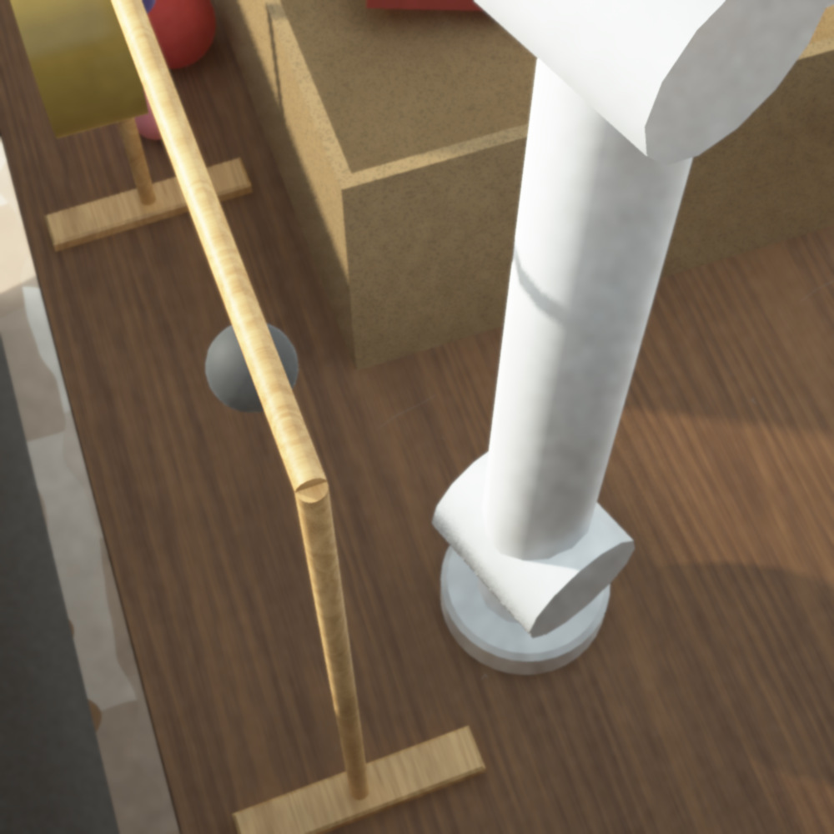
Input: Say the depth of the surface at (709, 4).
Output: The surface at (709, 4) sits about 44.7 cm away.
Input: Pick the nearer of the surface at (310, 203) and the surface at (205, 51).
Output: The closer one is the surface at (310, 203).
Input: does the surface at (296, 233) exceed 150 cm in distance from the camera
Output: No
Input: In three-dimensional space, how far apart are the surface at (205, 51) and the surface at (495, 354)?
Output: It comes to 36.3 cm.
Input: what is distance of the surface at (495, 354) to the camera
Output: I'd estimate 108.6 cm.
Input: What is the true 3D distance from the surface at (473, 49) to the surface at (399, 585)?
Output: I'd say 48.3 cm.
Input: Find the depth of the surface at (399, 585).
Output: Its depth is about 99.9 cm.
